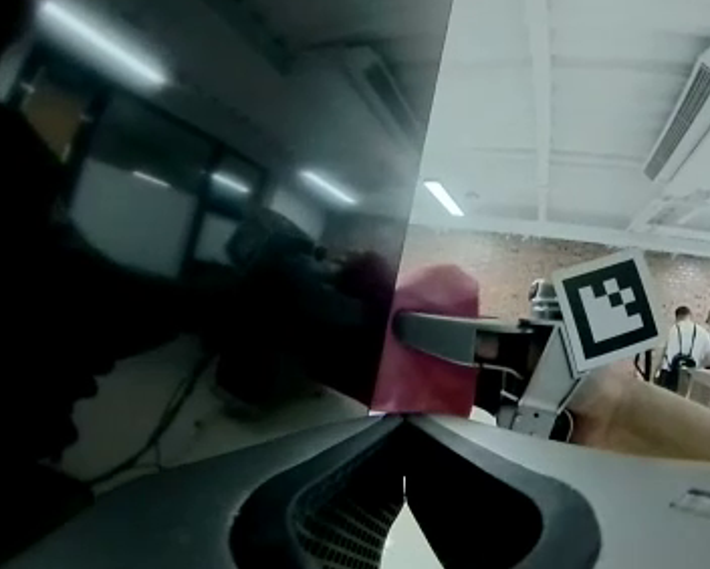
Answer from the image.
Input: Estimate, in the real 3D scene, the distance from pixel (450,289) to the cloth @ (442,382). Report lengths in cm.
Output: That's roughly 8 centimeters.
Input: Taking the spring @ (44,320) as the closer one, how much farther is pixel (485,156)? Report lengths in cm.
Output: I don't see any spring in this image.
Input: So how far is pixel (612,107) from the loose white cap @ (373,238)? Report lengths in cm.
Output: I can't answer that: there isn't a loose white cap in the photo.
